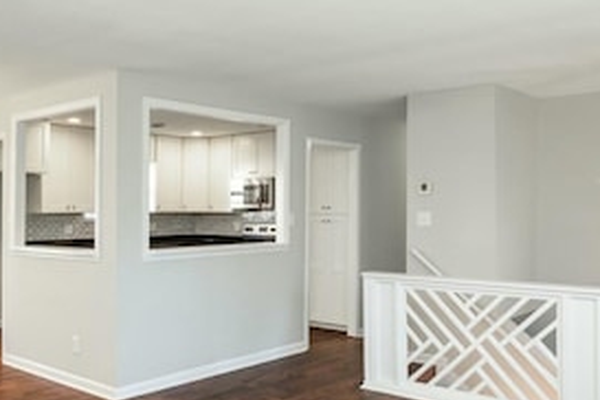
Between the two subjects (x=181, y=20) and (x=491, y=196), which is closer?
(x=181, y=20)

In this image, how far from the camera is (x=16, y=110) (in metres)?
5.55

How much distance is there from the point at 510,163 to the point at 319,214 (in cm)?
238

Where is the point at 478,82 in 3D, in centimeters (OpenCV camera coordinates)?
(142, -95, 547)

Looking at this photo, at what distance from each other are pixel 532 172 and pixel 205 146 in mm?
3768

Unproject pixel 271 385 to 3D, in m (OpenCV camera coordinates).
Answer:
(-0.24, 1.45, 5.05)

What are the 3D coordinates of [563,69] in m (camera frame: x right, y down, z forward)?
(1.92, -0.96, 5.01)

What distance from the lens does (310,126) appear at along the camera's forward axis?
642 cm

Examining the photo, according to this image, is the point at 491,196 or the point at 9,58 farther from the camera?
the point at 491,196

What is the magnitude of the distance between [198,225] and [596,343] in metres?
5.55

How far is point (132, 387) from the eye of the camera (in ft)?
15.3

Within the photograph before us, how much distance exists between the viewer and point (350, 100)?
6.17m

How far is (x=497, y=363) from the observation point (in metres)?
4.82

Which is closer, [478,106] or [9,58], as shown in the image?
[9,58]

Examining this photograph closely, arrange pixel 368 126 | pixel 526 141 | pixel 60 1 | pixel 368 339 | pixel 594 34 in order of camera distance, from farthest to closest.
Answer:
pixel 368 126
pixel 526 141
pixel 368 339
pixel 594 34
pixel 60 1

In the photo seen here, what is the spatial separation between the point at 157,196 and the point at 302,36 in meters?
4.47

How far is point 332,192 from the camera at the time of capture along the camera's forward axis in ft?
24.3

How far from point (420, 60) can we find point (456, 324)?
1.91 m

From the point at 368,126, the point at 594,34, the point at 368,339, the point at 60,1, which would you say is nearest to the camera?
the point at 60,1

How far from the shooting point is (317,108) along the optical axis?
6.49 m

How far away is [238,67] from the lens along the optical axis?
4700 millimetres

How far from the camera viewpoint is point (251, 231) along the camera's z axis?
8.20 metres

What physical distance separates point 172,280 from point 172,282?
2cm
